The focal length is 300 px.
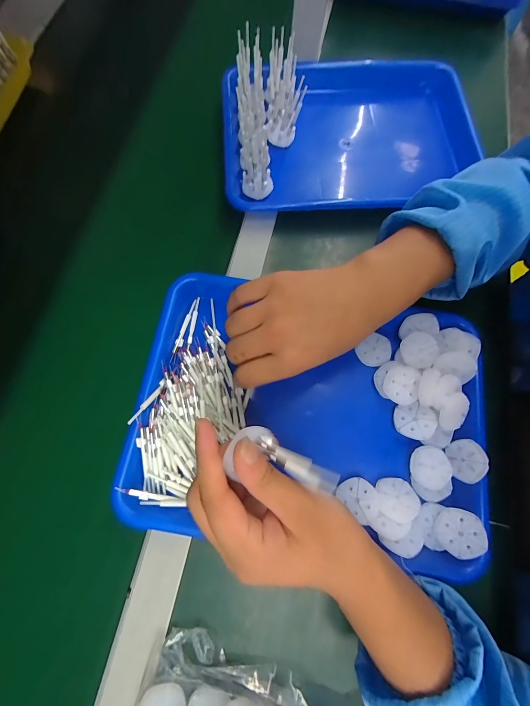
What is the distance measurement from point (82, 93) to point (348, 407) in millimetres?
2303

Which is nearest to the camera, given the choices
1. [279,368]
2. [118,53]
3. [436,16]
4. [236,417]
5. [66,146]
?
[279,368]

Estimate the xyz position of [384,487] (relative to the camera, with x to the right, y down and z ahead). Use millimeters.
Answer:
(112, 126, 276)

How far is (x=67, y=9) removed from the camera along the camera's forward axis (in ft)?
4.401

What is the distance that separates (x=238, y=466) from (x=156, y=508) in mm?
133

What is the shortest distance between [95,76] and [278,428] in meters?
2.256

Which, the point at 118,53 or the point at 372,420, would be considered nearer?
the point at 372,420

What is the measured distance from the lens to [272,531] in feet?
0.589

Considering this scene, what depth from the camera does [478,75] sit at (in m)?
0.601

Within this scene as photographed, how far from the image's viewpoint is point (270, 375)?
24.9 cm

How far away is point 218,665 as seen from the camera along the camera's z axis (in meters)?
0.244

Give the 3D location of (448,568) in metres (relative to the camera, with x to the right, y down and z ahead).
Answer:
(0.156, 0.184, 0.252)

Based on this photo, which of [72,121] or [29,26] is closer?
[29,26]

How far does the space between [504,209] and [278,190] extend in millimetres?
241

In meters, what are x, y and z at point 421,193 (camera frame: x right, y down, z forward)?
(0.146, -0.149, 0.276)

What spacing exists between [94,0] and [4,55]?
162.7 centimetres

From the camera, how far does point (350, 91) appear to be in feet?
1.440

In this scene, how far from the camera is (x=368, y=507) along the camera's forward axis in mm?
265

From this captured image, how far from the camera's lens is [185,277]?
314 millimetres

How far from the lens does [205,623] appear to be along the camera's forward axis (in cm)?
25.9

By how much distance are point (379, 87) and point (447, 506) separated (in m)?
0.561

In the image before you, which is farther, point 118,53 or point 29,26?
point 118,53

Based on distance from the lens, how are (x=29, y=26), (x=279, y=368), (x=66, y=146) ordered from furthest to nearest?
(x=66, y=146) → (x=29, y=26) → (x=279, y=368)
